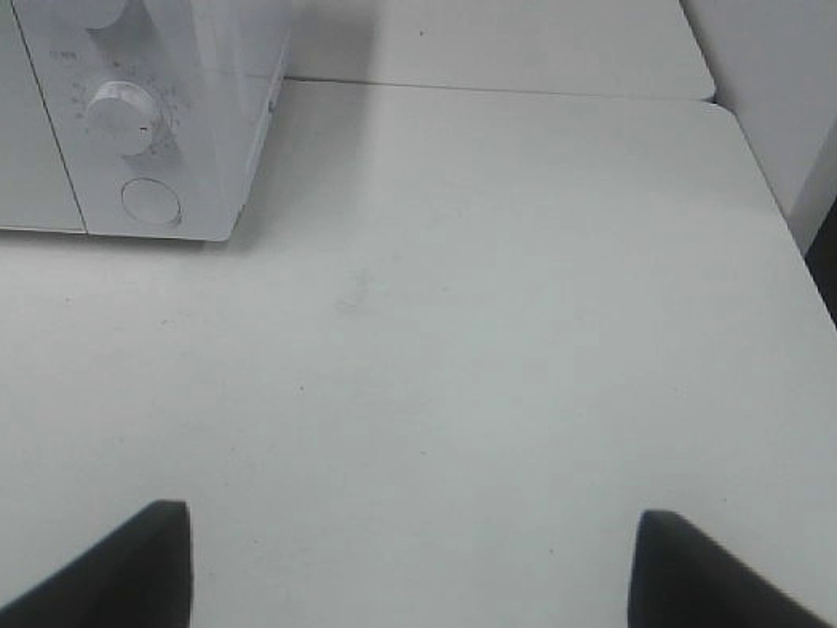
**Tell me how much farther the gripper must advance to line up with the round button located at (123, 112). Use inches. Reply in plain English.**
To be level with the round button located at (123, 112), the gripper must still advance 14.2 inches.

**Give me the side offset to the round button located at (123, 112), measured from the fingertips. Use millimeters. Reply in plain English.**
I need to move sideways to line up with the round button located at (123, 112), and the move is 155 millimeters to the left.

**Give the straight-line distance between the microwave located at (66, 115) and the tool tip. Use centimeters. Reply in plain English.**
The microwave located at (66, 115) sits 43.0 centimeters from the gripper's fingertips.

